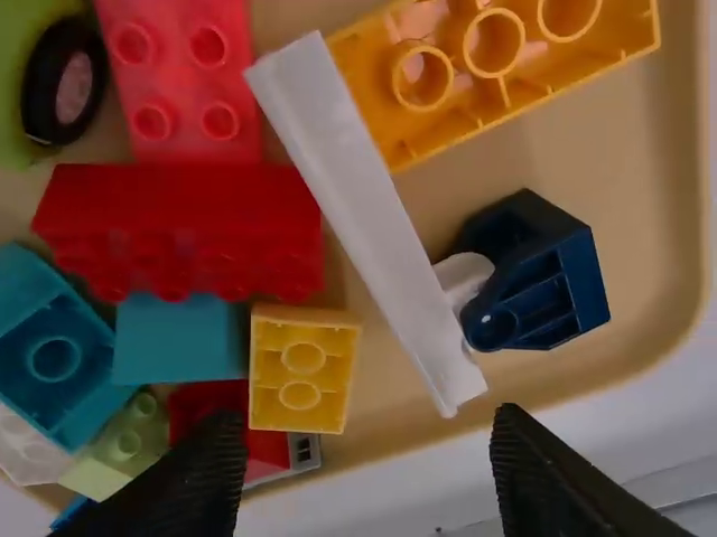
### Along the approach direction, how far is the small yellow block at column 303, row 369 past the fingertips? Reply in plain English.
The forward distance from the fingertips along the gripper's pointing direction to the small yellow block at column 303, row 369 is 3.4 cm.

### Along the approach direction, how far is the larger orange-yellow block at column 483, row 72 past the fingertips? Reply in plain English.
The forward distance from the fingertips along the gripper's pointing direction to the larger orange-yellow block at column 483, row 72 is 3.7 cm.

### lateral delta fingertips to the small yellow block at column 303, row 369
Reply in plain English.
Centering the tool tip on the small yellow block at column 303, row 369 calls for a sideways translation of 2.0 cm left.

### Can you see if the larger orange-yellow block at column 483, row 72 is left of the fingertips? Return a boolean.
False

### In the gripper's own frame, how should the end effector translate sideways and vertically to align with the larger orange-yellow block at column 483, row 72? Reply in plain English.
In the gripper's own frame, pointing the fingers straight at the larger orange-yellow block at column 483, row 72 calls for a shift of 2.5 cm right and 7.0 cm up.

